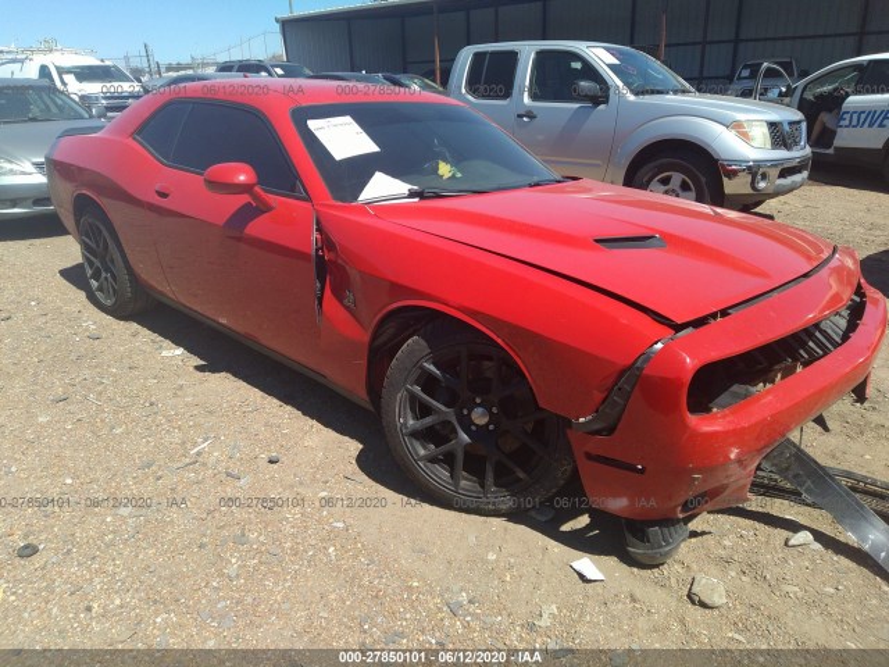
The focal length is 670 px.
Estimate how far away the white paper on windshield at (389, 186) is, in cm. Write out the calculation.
Opposite edges: (364, 186), (414, 186)
Actual size ~ 22.1 cm
Apparent size = 414 - 364 = 50 px
Distance = focal length * actual size / apparent size = 670 * 22.1 / 50 = 296.1 cm
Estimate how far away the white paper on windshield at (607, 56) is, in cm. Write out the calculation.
Opposite edges: (590, 48), (620, 63)
Actual size ~ 35.4 cm
Apparent size = sqrt((620 - 590)**2 + (63 - 48)**2) = 34 px
Distance = focal length * actual size / apparent size = 670 * 35.4 / 34 = 697.6 cm
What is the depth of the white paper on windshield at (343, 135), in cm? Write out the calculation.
Opposite edges: (307, 120), (380, 150)
Actual size ~ 36.2 cm
Apparent size = sqrt((380 - 307)**2 + (150 - 120)**2) = 79 px
Distance = focal length * actual size / apparent size = 670 * 36.2 / 79 = 307.0 cm
